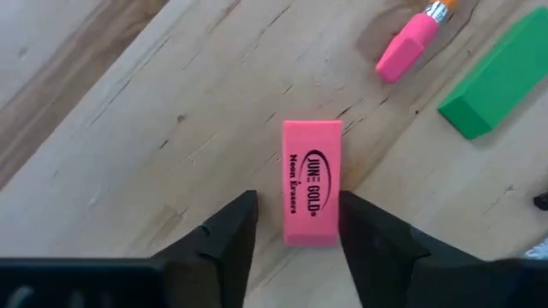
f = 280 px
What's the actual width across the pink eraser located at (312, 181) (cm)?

2.0 cm.

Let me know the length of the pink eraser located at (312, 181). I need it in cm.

4.6 cm.

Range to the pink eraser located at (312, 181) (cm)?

9.8 cm.

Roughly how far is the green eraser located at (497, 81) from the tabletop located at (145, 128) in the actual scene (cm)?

12.8 cm.

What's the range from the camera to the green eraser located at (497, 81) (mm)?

99 mm.

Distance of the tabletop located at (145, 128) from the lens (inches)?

3.9 in.

